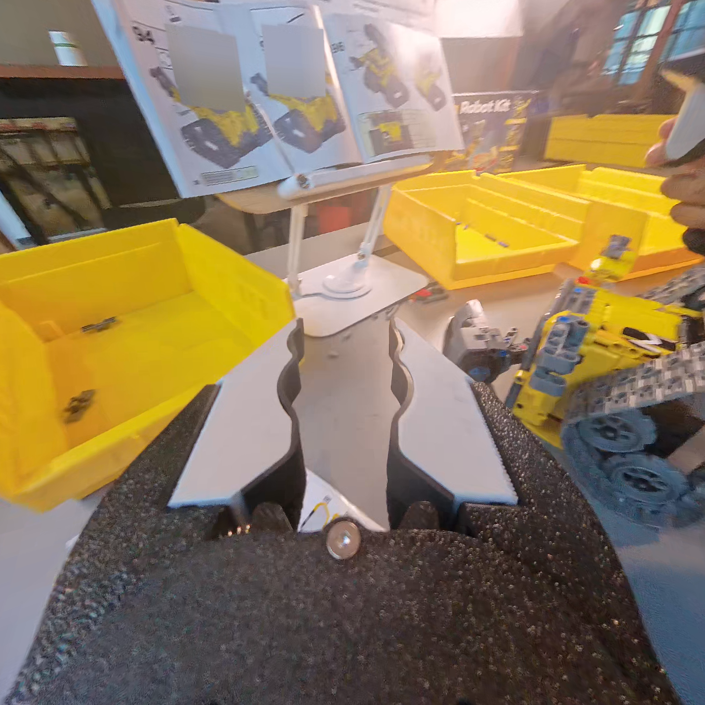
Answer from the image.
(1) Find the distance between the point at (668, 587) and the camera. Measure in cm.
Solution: 16.8 centimeters
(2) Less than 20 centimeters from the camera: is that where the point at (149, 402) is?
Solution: No
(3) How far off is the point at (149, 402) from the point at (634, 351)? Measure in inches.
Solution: 15.2 inches
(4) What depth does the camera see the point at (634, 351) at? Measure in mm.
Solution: 181 millimeters
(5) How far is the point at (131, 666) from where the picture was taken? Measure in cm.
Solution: 3.9 centimeters
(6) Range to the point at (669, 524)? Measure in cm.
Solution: 18.3 centimeters
